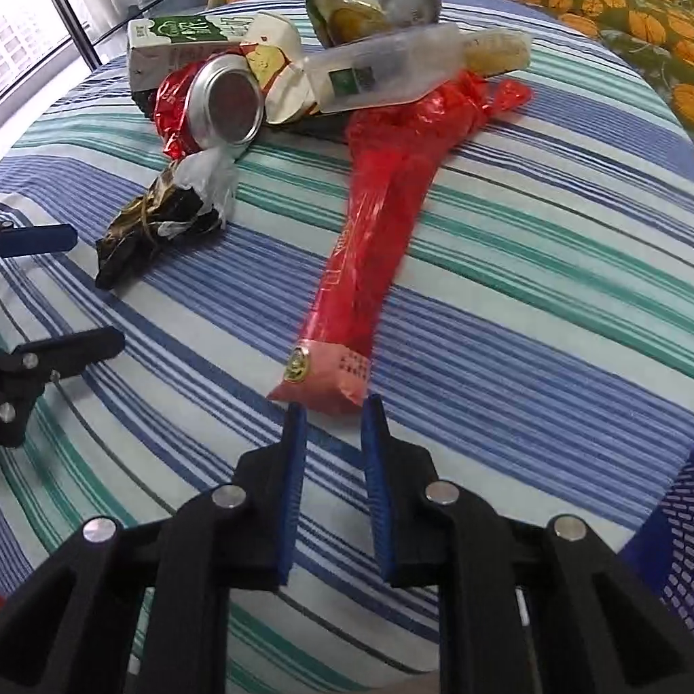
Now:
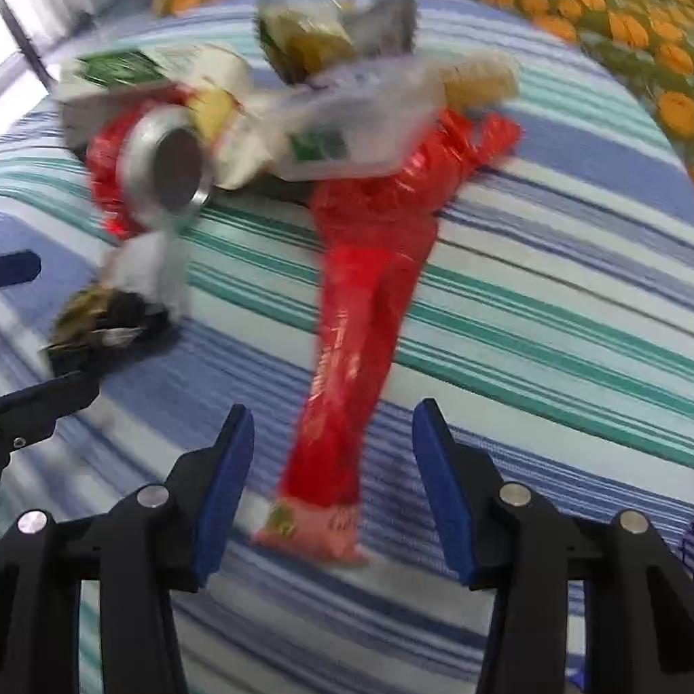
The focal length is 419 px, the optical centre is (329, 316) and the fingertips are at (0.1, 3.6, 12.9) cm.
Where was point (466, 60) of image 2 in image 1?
[486, 34]
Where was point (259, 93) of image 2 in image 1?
[306, 53]
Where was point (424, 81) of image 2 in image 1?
[444, 38]
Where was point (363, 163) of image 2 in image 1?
[390, 97]
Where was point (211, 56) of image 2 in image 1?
[266, 22]
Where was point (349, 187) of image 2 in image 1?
[378, 118]
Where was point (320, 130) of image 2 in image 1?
[355, 68]
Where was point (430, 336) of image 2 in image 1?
[442, 239]
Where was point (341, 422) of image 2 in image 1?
[357, 277]
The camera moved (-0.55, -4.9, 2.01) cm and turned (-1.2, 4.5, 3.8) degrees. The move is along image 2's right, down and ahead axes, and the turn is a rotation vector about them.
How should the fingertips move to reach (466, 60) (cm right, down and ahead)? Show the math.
In image 1: (486, 34)
Lens distortion: too large to triangulate
Estimated depth: about 19.4 cm
Right of the camera: about 7.7 cm
Down from the camera: about -14.4 cm
From the fingertips = (right, down, depth) - fingertips = (7.7, -14.4, 19.4) - (0.1, 3.6, 12.9) = (7.6, -18.0, 6.5) cm
Between the fingers? no
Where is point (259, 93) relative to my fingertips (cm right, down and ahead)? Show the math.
In image 1: (306, 53)
Lens distortion: too large to triangulate
Estimated depth: about 20.2 cm
Right of the camera: about -3.8 cm
Down from the camera: about -12.1 cm
From the fingertips = (right, down, depth) - fingertips = (-3.8, -12.1, 20.2) - (0.1, 3.6, 12.9) = (-3.9, -15.7, 7.3) cm
Between the fingers? no
